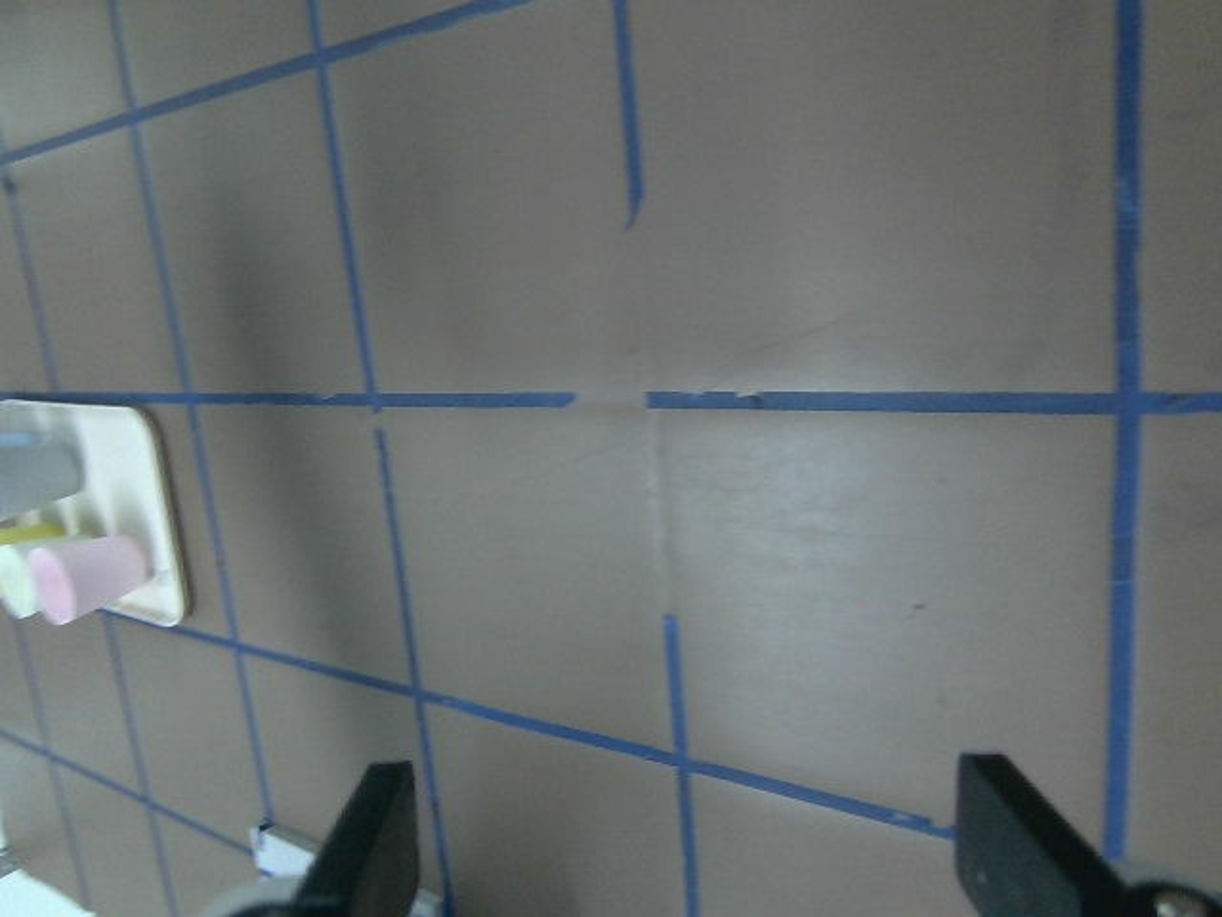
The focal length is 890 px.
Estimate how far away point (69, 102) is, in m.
0.790
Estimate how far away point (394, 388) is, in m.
0.647
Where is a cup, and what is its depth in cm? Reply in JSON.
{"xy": [86, 574], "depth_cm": 85.1}
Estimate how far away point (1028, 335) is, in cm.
41.2
